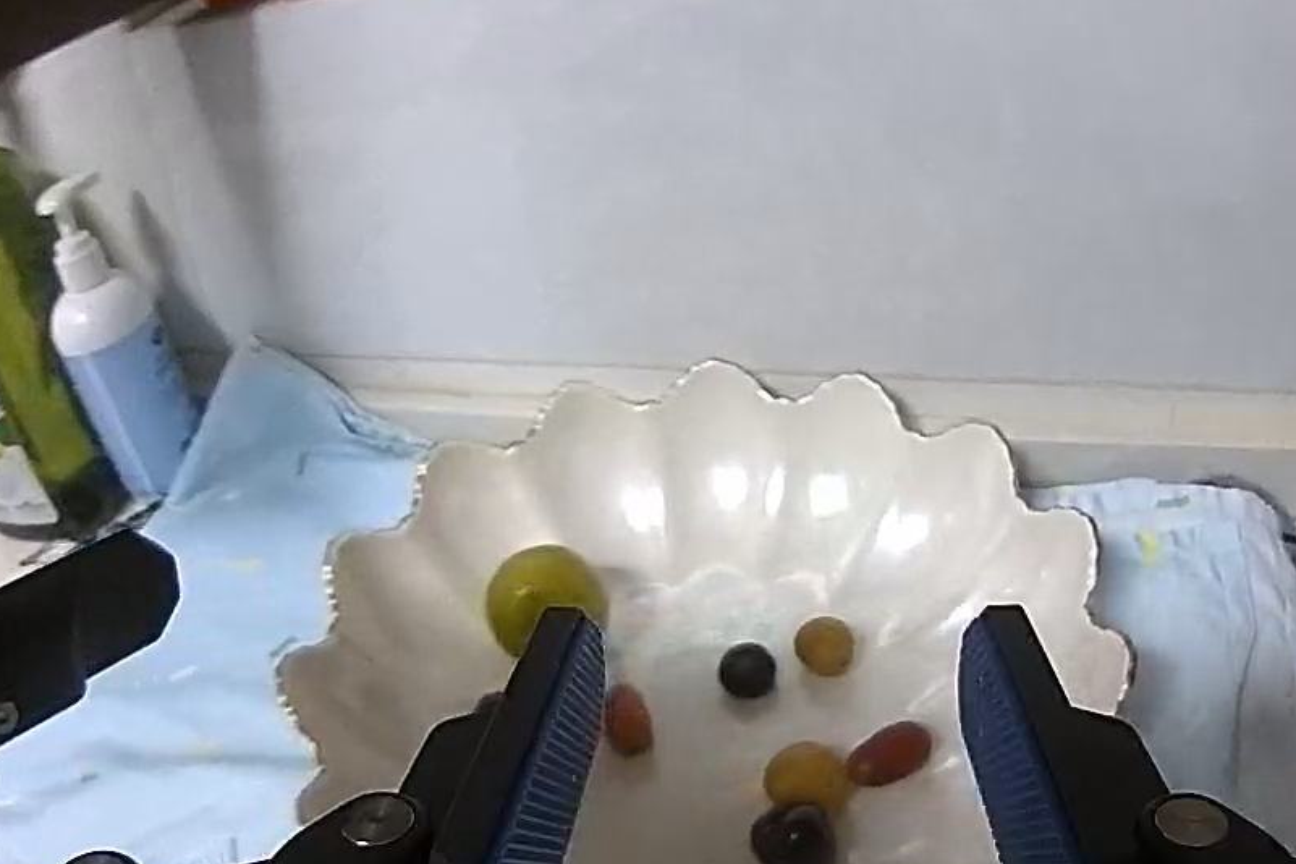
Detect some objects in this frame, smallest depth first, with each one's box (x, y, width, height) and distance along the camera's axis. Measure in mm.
- green fruit: [485, 544, 125, 113]; 356 mm
- dark round fruit: [717, 642, 61, 59]; 358 mm

